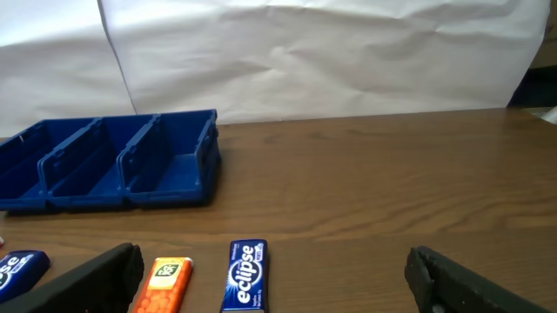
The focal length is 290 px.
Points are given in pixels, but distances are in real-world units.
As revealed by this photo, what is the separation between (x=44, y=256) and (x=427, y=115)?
2.217 feet

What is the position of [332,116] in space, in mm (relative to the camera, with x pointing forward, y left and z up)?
(599, -116, 89)

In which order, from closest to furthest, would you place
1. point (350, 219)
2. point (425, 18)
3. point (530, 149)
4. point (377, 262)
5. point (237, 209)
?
1. point (377, 262)
2. point (350, 219)
3. point (237, 209)
4. point (530, 149)
5. point (425, 18)

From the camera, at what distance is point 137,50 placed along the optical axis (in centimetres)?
51.8

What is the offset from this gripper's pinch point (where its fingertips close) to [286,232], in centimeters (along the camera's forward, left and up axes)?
(23.2, -1.1, -5.5)

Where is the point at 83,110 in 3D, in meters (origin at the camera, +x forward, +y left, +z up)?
(0.575, 0.392, 0.099)

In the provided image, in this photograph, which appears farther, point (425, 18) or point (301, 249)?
point (425, 18)

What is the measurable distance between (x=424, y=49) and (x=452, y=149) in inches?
7.98

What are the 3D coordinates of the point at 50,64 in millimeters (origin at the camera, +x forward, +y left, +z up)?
(527, 423, 177)

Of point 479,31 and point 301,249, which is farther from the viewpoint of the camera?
point 479,31

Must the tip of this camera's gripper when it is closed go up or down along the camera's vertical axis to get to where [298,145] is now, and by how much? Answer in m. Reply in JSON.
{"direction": "up", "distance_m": 0.055}

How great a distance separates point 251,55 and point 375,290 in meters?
0.433

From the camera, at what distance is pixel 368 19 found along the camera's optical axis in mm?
501

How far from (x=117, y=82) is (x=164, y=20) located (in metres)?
0.155

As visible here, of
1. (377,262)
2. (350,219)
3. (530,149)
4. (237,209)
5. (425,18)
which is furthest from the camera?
(425,18)

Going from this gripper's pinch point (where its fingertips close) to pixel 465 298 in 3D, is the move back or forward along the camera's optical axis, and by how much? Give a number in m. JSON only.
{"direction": "back", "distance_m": 0.028}

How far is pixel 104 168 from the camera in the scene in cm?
45.4

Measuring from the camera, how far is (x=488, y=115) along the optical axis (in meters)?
0.592

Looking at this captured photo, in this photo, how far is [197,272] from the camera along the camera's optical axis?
11.41 inches

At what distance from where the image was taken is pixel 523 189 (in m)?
0.378

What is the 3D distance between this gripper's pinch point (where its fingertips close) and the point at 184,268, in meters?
0.213

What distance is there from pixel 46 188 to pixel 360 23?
0.539m

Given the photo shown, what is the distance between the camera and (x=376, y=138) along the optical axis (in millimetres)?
525

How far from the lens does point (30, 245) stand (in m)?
0.335

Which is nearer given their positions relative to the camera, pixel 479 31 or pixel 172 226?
pixel 172 226

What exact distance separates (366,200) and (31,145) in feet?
1.646

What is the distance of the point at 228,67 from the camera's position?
53.6 centimetres
